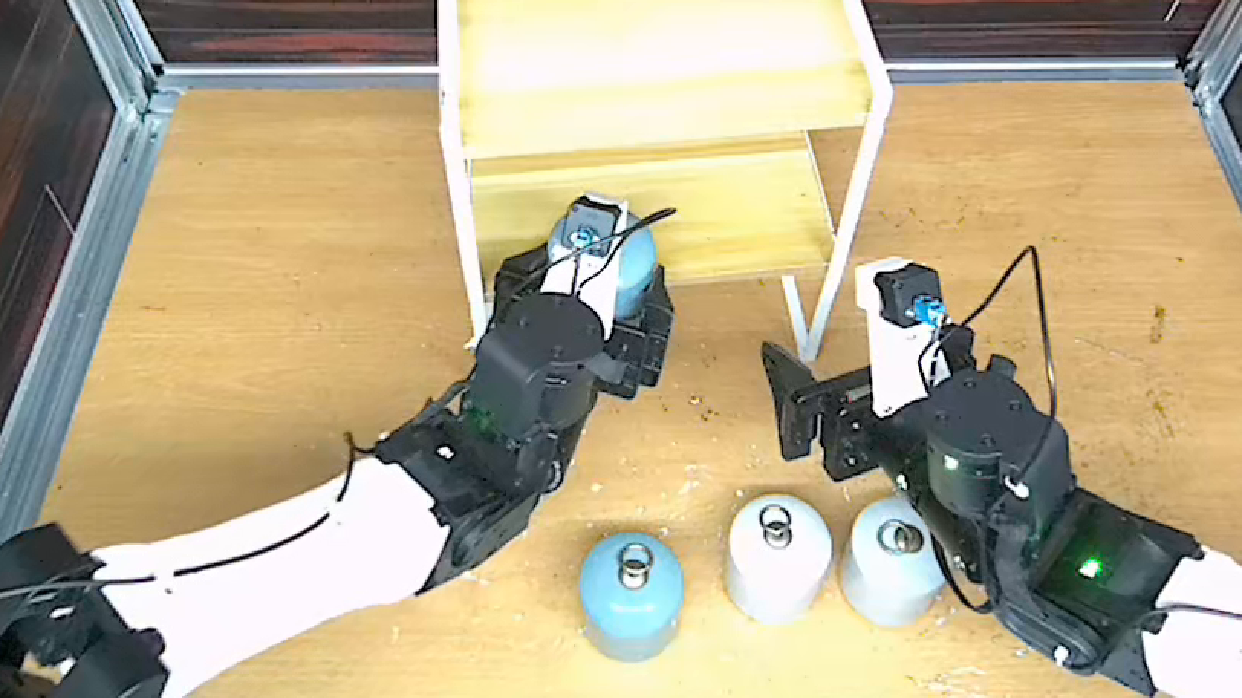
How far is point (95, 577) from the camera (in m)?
0.465
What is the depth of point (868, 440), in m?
0.698
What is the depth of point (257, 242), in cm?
110.2
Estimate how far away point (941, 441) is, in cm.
58.1
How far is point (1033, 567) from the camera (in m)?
0.599
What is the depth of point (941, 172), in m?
1.152
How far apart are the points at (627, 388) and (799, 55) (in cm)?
25.2
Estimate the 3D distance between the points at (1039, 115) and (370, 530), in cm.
88.4
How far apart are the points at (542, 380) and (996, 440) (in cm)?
24.0
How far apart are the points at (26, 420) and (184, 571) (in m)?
0.646
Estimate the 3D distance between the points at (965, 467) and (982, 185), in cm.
61.4
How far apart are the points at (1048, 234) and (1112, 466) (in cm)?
24.3
